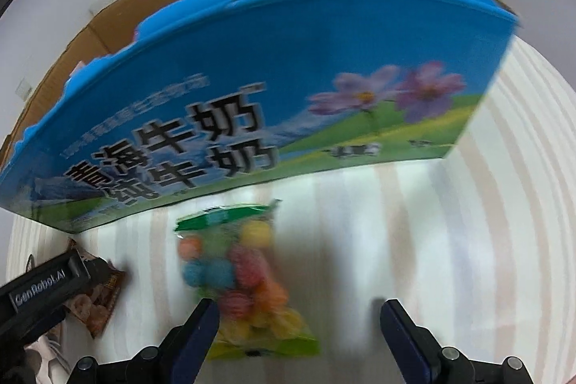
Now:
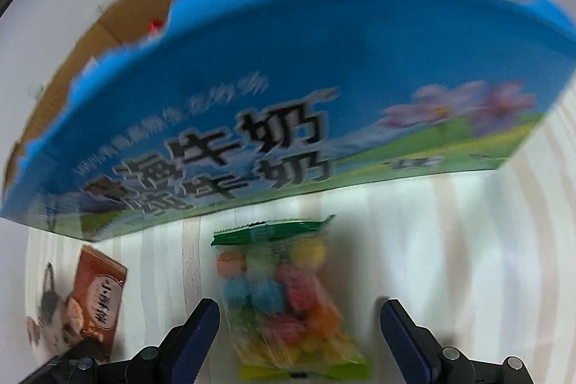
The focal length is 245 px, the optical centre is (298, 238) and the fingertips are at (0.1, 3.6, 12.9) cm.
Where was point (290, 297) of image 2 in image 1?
[238, 273]
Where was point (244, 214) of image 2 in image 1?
[204, 203]
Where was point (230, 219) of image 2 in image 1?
[191, 208]
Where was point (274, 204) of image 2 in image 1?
[230, 194]
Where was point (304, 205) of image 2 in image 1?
[257, 194]
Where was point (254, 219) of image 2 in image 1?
[212, 206]
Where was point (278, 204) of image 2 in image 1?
[233, 193]
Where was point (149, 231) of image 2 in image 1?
[122, 222]
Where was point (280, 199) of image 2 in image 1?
[236, 188]
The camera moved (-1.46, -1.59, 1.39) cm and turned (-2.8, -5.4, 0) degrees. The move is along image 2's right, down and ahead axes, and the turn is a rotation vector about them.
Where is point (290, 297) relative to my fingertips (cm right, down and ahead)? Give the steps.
Match in image 1: (238, 273)
Lens distortion: small
With the camera's turn undone = (238, 273) rotated by (2.8, 5.4, 0) degrees = (262, 260)
Shift in y = 260 − 297 = -37 px
Pixels from centre = 260 − 238 = 22 px
Depth = (focal length × move down − pixels from centre × move ahead) ÷ shift = (245 × (-1.59) − 22 × 1.39) ÷ (-37) = (-389.55 − 30.58) ÷ (-37) = -420.13 ÷ (-37) = 11.4 cm
Right of the camera = (x − centre x) × depth ÷ focal length = (290 − 298) × 11.4 ÷ 245 = -0.4 cm
Down from the camera = (y − centre y) × depth ÷ focal length = (297 − 238) × 11.4 ÷ 245 = 2.7 cm
From the fingertips = (right, down, depth) − fingertips = (-0.4, 2.7, 11.4) − (0.1, 3.6, 12.9) = (-0.5, -0.9, -1.5) cm
Between the fingers? maybe
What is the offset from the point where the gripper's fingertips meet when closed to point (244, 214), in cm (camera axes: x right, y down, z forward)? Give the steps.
Match in image 1: (204, 203)
Lens distortion: too large to triangulate
Estimated depth ≈ 14.4 cm
Right of the camera ≈ -3.3 cm
Down from the camera ≈ -1.5 cm
From the fingertips = (right, down, depth) − fingertips = (-3.3, -1.5, 14.4) − (0.1, 3.6, 12.9) = (-3.4, -5.1, 1.5) cm
Between the fingers? no
